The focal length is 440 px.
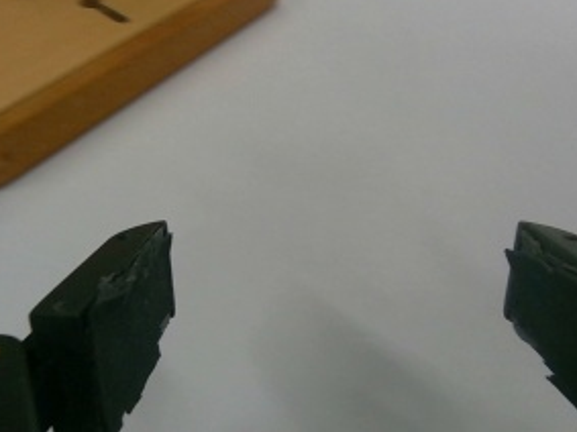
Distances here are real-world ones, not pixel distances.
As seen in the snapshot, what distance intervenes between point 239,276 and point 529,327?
8.9 centimetres

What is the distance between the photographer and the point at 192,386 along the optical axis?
12.8 cm

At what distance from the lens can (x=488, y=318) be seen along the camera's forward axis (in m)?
0.142

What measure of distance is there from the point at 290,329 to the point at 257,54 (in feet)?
0.452

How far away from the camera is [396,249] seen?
155 mm

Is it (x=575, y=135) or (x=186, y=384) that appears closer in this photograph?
(x=186, y=384)

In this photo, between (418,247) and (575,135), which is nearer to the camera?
(418,247)

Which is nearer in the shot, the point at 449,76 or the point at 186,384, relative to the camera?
the point at 186,384

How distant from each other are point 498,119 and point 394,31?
0.074 metres

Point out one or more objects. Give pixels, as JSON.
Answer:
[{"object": "board", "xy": [23, 60]}]

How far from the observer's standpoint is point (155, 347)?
3.33 inches

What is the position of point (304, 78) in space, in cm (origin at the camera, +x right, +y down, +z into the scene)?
(0.8, -6.4, 20.6)

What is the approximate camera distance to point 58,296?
67 millimetres

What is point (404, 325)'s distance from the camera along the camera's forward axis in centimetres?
14.0

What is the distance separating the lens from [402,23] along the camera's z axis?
9.24 inches

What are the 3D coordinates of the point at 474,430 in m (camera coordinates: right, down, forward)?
(0.053, 0.061, 0.123)

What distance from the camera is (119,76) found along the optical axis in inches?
7.06
